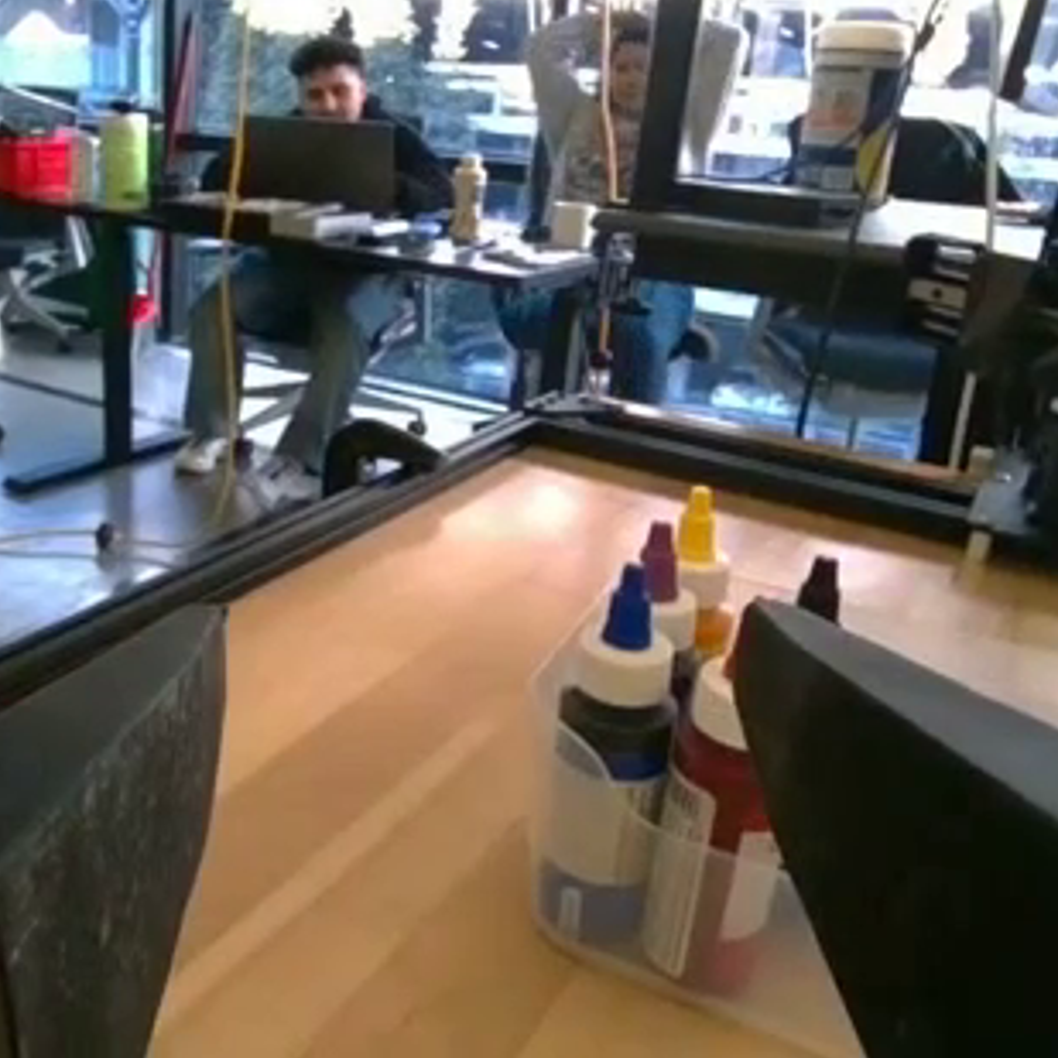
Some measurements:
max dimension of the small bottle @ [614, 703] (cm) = 11.9
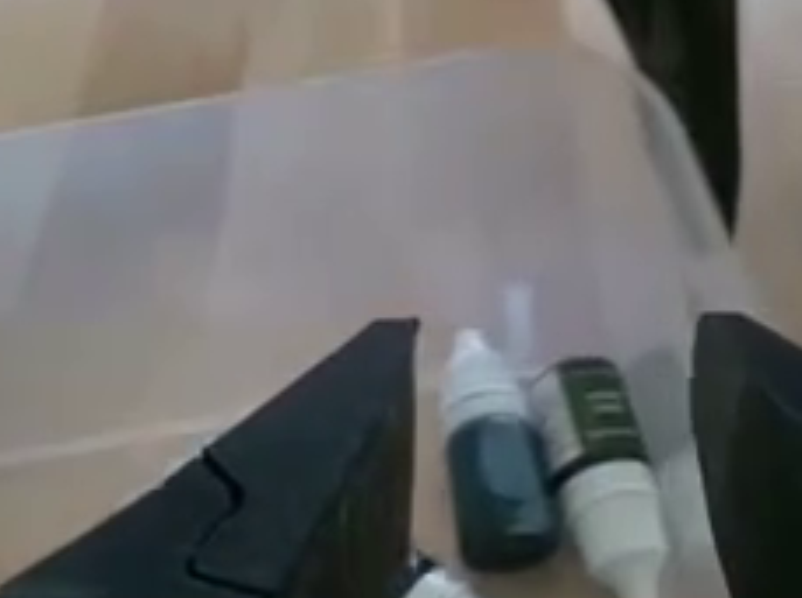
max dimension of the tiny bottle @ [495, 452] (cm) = 4.7
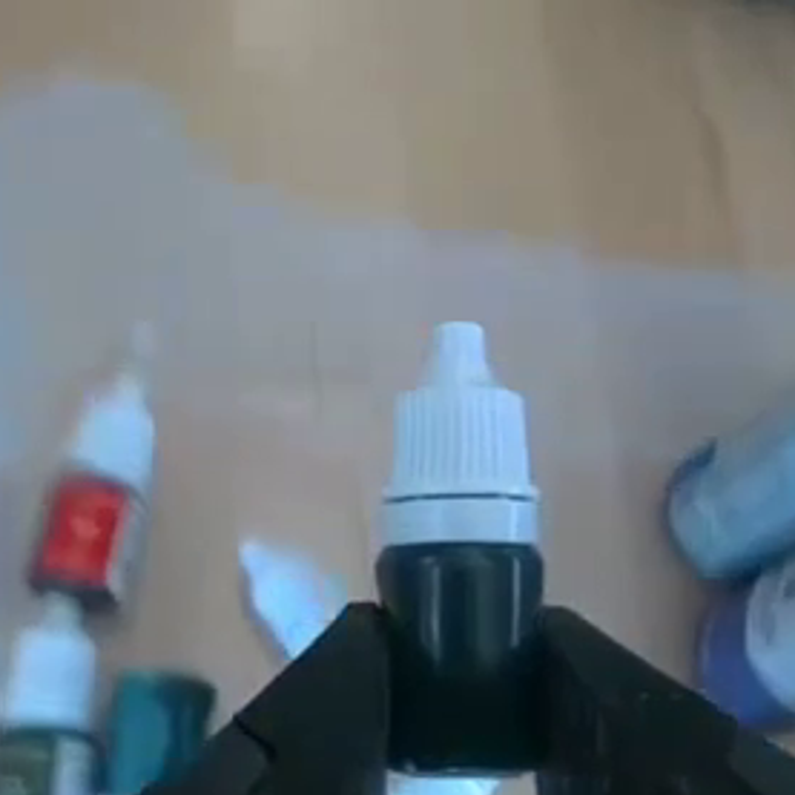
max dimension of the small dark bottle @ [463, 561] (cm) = 5.1
